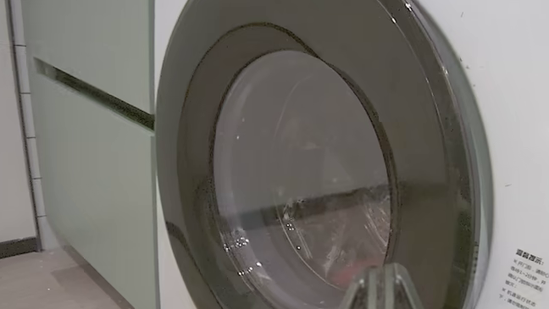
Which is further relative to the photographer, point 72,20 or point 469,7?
point 72,20

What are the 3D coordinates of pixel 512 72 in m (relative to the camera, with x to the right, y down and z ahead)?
(0.173, -0.063, 0.283)

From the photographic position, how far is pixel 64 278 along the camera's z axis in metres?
1.147

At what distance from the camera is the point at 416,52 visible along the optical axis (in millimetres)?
319

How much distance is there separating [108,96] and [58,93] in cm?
17.3

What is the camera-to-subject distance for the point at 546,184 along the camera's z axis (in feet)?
0.876

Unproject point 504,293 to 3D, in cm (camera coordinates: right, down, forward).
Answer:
(18.5, 11.2, 29.6)

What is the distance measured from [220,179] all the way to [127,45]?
0.869ft

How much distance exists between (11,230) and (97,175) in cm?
50.2

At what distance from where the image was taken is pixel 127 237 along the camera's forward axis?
2.766 ft

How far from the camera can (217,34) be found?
504mm

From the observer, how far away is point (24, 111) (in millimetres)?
1153

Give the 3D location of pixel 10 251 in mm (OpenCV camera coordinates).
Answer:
(-675, 260, 1233)

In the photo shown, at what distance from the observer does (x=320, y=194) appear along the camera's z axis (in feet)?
1.556

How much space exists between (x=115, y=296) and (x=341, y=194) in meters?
0.832

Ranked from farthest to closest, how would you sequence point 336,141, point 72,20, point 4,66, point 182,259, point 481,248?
point 4,66, point 72,20, point 182,259, point 336,141, point 481,248

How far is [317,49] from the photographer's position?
0.406 m

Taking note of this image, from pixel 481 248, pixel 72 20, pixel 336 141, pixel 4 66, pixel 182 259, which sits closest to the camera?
pixel 481 248

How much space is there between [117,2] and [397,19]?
50.5 centimetres

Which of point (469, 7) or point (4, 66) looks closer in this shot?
point (469, 7)

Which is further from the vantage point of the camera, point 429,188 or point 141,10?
point 141,10

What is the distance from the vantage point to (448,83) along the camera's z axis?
0.984 ft

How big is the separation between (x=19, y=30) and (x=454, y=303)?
42.85 inches
